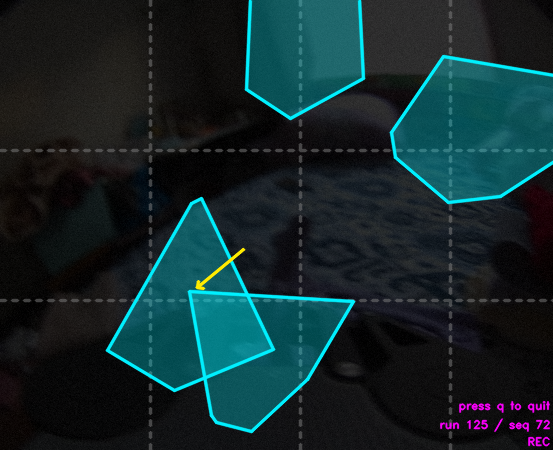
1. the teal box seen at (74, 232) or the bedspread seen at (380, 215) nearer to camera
the bedspread
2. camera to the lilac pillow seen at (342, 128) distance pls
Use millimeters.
~1066 millimeters
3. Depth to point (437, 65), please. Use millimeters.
~1105 millimeters
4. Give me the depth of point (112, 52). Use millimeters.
~1202 millimeters
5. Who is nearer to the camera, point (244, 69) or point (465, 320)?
point (465, 320)
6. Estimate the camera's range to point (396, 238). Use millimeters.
~568 millimeters
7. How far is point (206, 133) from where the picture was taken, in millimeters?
~1517 millimeters
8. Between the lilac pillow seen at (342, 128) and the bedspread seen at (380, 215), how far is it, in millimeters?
~572 millimeters
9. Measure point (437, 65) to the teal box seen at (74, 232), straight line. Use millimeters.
~2228 millimeters
